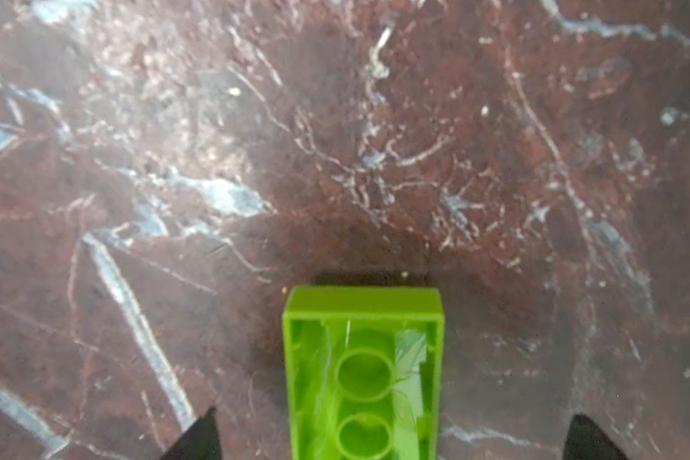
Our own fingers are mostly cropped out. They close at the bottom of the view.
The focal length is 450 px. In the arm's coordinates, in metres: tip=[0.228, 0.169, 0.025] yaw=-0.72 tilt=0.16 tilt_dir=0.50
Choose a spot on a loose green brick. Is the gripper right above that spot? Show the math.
Loose green brick: at (364, 420)
Spot straight below the gripper: (391, 413)
Offset right in the picture: about -0.006 m
Offset up in the picture: about -0.002 m
Picture right, in the arm's axes = (cos(yaw), sin(yaw)) = (cos(-0.72), sin(-0.72)) = (0.752, -0.659)
Picture up, in the arm's axes = (-sin(yaw), cos(yaw)) = (0.659, 0.752)
Move = offset right * picture right + offset up * picture up = -0.006 * (0.752, -0.659) + (-0.002) * (0.659, 0.752) = (-0.006, 0.002) m
Target = tip + move = (0.228, 0.169) + (-0.006, 0.002) = (0.222, 0.171) m
Distance to move = sqrt((-0.006)^2 + 0.002^2) = 0.006 m
Lined up (within 0.02 m)? 0.006 < 0.02, so yes
